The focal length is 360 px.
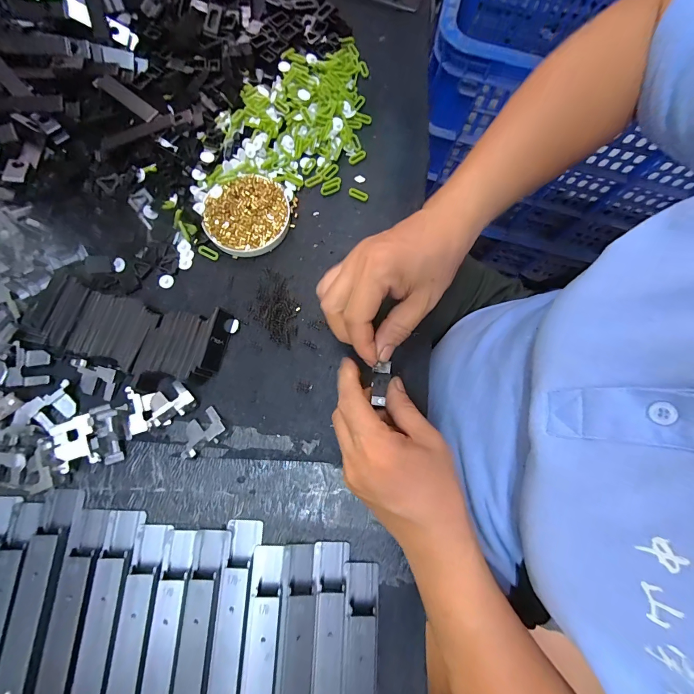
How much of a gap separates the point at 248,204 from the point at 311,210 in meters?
0.056

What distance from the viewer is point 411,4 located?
15.62 inches

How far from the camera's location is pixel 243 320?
0.978 ft

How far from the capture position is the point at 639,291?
193 millimetres

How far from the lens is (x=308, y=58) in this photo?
0.359 metres

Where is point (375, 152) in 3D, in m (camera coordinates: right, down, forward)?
(0.028, -0.191, 0.348)

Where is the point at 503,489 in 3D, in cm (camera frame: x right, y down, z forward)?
(12.0, 10.9, 27.3)

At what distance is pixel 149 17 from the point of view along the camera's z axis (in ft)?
1.127

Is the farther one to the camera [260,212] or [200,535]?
[260,212]

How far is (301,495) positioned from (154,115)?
344 millimetres

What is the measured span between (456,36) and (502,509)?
43.2 centimetres

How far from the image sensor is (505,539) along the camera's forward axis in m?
0.277

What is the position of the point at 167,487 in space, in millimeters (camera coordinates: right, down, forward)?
(-135, 106, 268)

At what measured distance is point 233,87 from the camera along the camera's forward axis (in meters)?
0.334

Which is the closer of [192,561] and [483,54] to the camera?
[192,561]

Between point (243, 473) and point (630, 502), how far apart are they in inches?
9.38

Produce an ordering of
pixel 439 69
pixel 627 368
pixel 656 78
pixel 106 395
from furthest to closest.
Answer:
pixel 439 69 > pixel 106 395 > pixel 656 78 > pixel 627 368

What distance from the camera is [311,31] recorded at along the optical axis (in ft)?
1.209

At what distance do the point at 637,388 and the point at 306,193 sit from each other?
29.2cm

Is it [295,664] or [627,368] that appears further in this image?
[295,664]

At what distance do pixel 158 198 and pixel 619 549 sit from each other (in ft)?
1.311

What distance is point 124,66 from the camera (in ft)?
1.106

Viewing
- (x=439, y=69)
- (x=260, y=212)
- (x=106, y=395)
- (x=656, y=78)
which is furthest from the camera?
(x=439, y=69)
